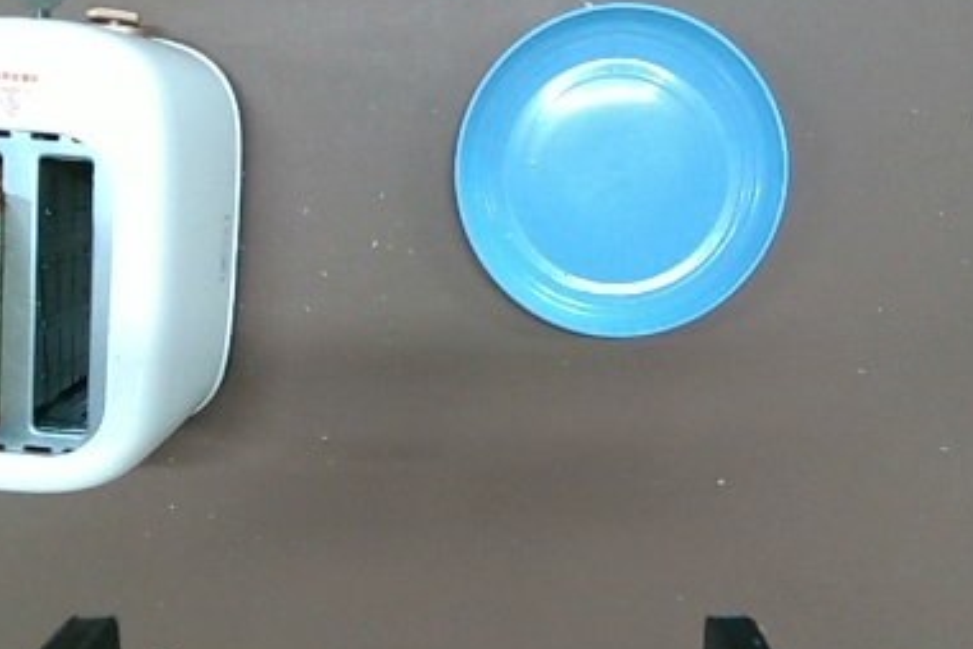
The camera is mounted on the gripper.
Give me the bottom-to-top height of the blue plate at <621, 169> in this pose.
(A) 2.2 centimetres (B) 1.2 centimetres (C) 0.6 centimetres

(A)

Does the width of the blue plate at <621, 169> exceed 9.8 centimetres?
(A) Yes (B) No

(A)

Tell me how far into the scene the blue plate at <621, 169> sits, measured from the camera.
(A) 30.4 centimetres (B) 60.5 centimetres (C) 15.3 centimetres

(B)

